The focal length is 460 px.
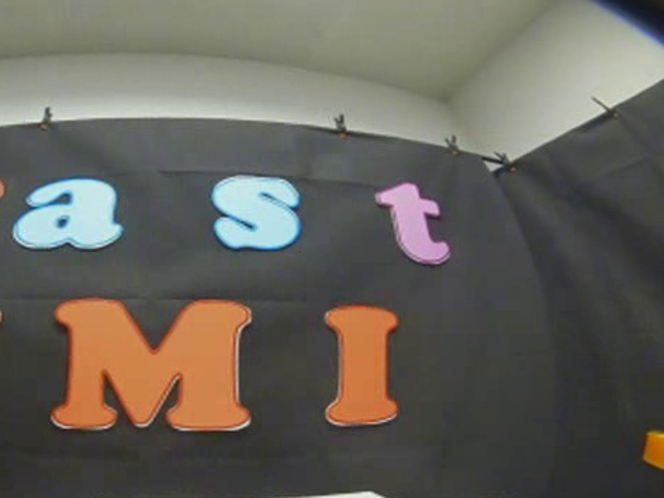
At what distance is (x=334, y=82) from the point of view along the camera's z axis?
1.070 metres

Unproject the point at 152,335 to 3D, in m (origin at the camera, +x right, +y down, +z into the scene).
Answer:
(-0.295, 0.160, 0.686)

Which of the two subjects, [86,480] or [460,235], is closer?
[86,480]

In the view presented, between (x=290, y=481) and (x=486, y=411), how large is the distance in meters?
0.401

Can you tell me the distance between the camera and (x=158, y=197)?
0.803 metres

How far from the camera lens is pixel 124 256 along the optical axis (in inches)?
29.25

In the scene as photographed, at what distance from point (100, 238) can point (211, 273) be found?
8.88 inches

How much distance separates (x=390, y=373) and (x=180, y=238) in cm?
45.6

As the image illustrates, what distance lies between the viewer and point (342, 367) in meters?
0.731

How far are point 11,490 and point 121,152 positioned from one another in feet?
2.566

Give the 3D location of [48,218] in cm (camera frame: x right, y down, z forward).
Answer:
(-51.8, -8.8, 72.8)

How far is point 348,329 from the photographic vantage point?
759mm

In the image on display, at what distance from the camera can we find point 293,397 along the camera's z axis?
695mm

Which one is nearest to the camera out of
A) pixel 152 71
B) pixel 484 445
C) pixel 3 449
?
pixel 3 449

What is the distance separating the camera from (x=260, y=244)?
79.8cm

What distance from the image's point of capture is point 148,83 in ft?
3.122

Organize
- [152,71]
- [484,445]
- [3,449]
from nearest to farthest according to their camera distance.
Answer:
[3,449], [484,445], [152,71]

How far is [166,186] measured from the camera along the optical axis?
0.816 m

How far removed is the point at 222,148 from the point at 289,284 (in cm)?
35.3

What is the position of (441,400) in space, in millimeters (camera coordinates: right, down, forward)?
(211, 282, 756)

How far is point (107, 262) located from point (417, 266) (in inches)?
22.58

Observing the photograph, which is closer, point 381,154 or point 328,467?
point 328,467
